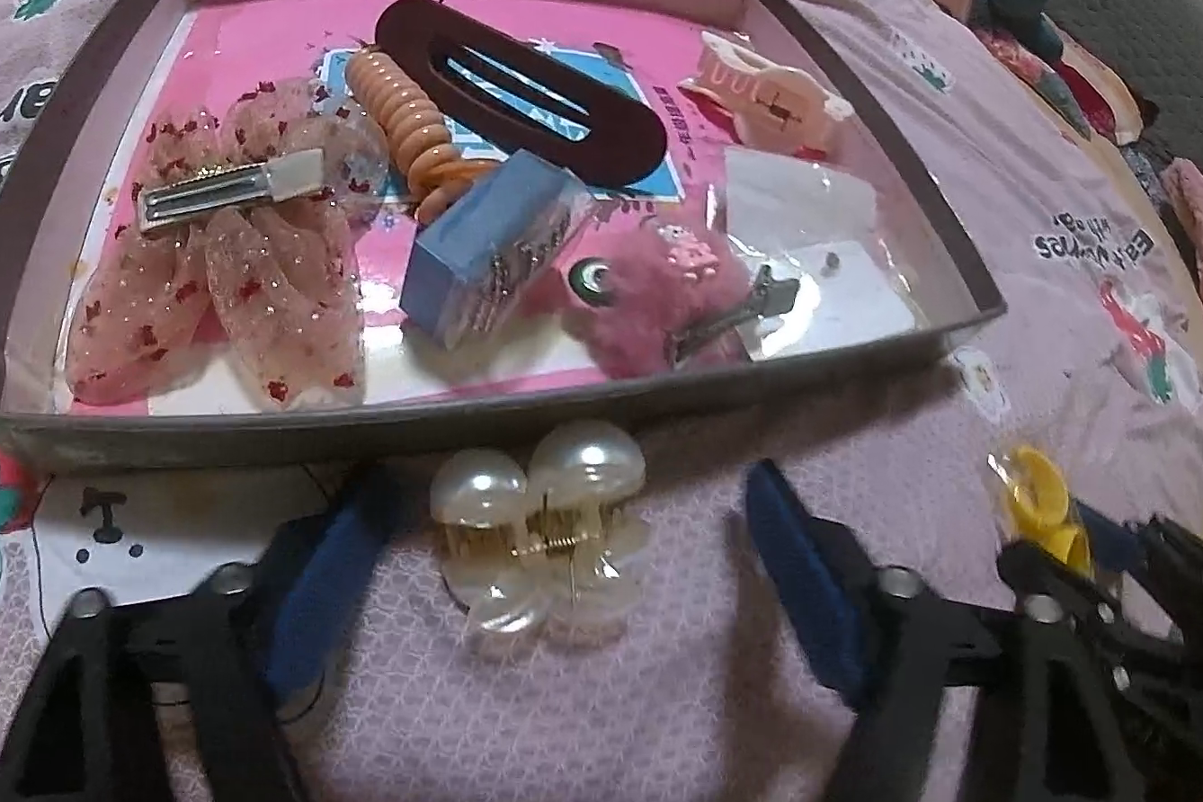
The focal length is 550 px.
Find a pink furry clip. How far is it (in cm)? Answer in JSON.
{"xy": [661, 279], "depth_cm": 12.3}
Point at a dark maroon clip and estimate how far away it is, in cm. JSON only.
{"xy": [431, 39], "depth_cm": 16.3}
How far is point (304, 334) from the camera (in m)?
0.107
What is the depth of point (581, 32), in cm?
22.9
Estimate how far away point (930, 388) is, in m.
0.168
